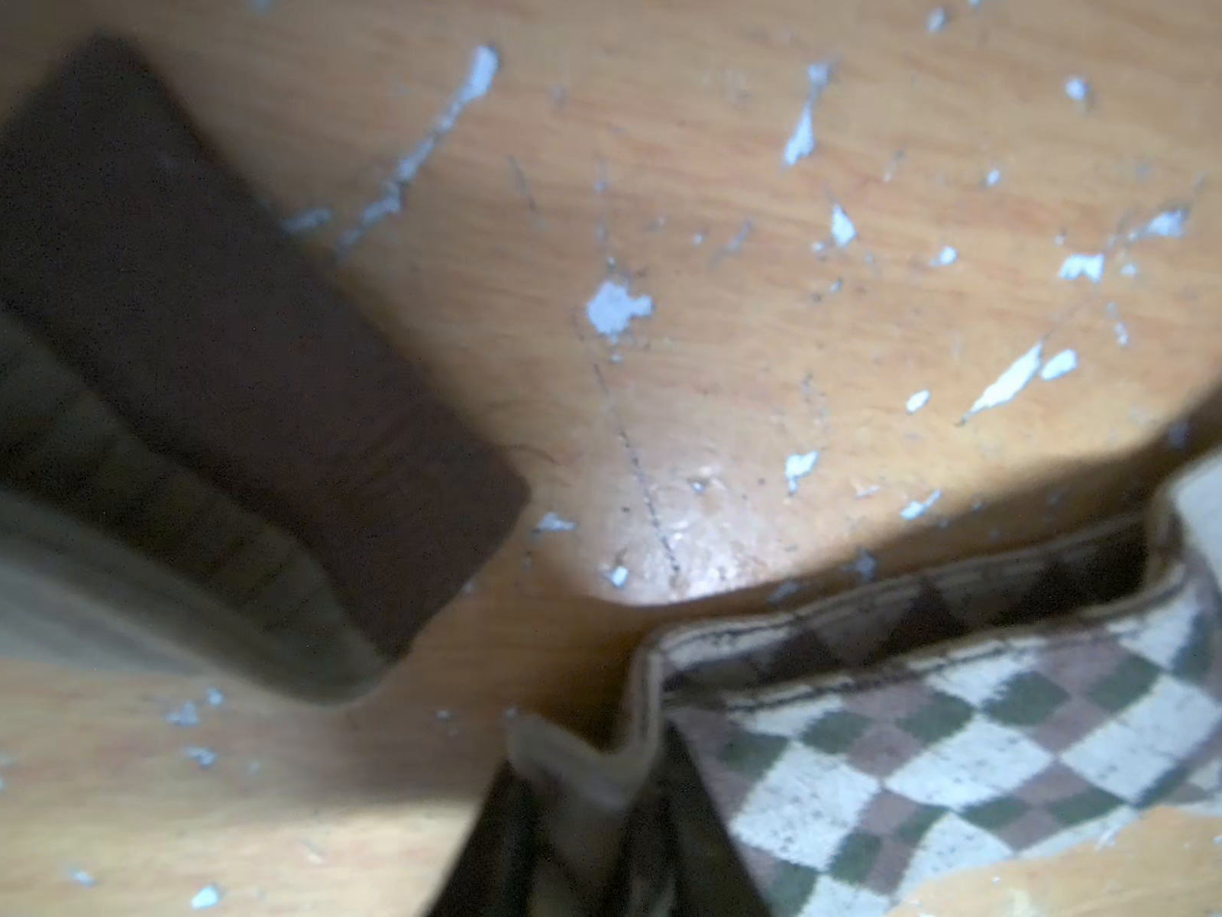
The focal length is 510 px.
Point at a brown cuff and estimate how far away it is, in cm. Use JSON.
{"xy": [98, 215], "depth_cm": 5.8}
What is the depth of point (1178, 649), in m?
0.100
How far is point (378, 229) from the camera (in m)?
0.064
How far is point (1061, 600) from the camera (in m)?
0.104
